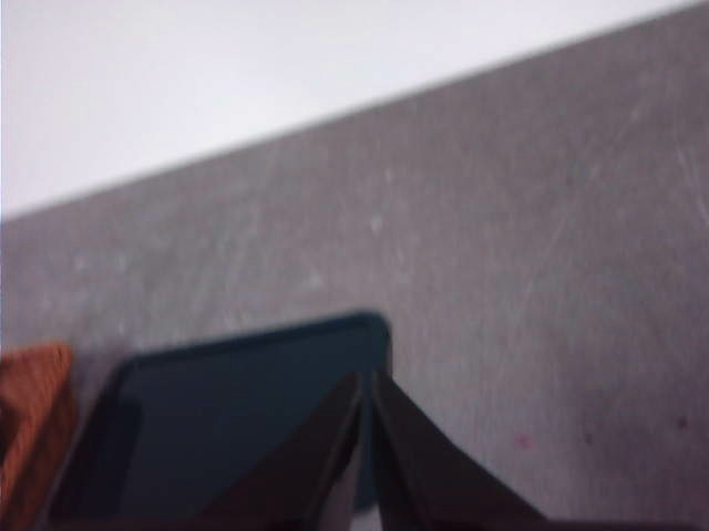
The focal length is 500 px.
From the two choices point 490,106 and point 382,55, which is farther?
point 382,55

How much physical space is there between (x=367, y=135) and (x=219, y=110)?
0.764ft

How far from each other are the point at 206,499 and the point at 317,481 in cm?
32.1

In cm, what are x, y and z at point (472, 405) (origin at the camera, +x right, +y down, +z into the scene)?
(7.4, 9.7, 34.3)

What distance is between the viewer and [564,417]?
1.042 ft

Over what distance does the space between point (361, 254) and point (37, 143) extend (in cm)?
59.7

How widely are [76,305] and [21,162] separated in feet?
1.168

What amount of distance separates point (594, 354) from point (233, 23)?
0.581m

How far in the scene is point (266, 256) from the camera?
1.756 ft

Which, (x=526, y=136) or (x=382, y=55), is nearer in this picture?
(x=526, y=136)

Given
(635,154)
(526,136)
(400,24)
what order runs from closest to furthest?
(635,154), (526,136), (400,24)

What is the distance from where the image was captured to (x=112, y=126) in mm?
749

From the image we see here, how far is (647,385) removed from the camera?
1.031 ft

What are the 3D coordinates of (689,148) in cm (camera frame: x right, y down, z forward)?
(28.8, -10.3, 44.5)

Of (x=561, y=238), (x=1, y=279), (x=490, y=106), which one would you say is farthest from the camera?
(x=1, y=279)

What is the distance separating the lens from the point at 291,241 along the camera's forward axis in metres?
0.539

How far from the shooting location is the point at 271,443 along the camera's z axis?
1.190 ft

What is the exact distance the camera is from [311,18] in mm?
641

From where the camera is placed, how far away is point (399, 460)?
80mm

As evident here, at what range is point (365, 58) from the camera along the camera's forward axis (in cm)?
67.4

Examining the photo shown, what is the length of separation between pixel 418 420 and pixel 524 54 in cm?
67.8

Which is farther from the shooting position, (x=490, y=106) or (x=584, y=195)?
(x=490, y=106)

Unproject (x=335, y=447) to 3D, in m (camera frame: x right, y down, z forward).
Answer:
(-0.005, 0.031, 0.084)
